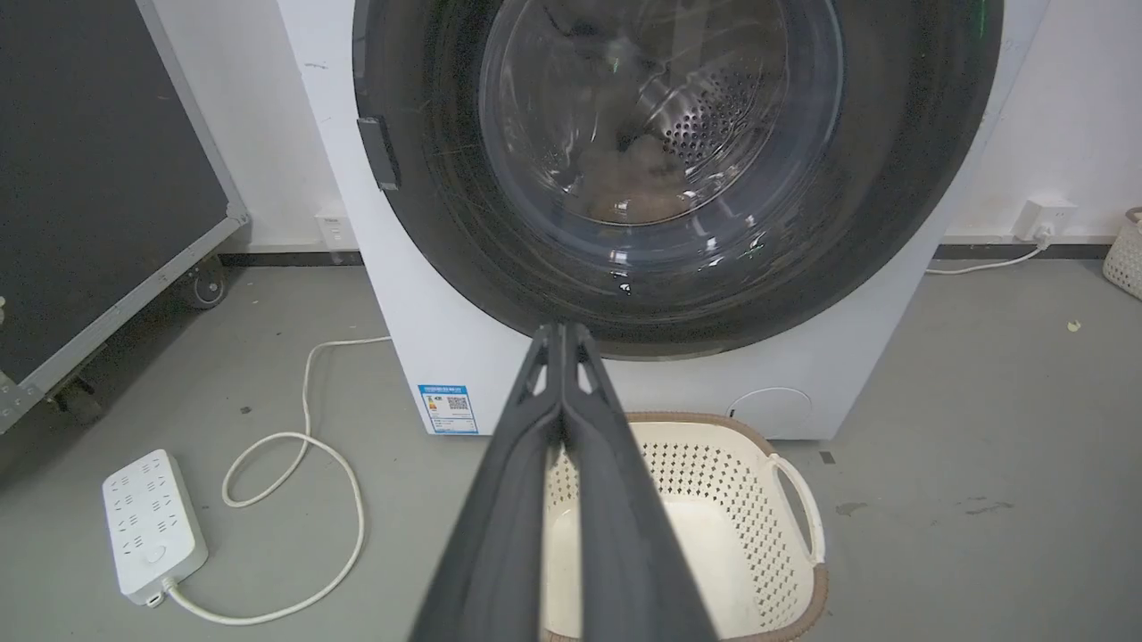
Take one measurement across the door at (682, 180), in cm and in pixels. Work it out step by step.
Real size ≈ 48.5 cm
Edge pixels: (377, 180), (951, 180)
Apparent size = 951 - 377 = 574 px
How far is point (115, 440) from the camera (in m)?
0.745
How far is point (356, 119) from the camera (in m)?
0.390
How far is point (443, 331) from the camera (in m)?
0.545
